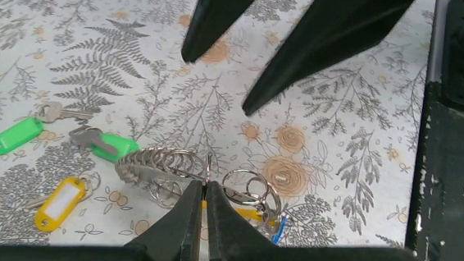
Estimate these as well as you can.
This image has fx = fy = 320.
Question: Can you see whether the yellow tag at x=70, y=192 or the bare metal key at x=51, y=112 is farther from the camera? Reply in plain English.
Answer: The bare metal key is further.

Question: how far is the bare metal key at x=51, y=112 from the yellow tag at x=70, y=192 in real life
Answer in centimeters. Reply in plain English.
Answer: Looks like 9.2cm.

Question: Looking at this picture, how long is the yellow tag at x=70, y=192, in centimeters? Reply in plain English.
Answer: Looks like 4.9cm.

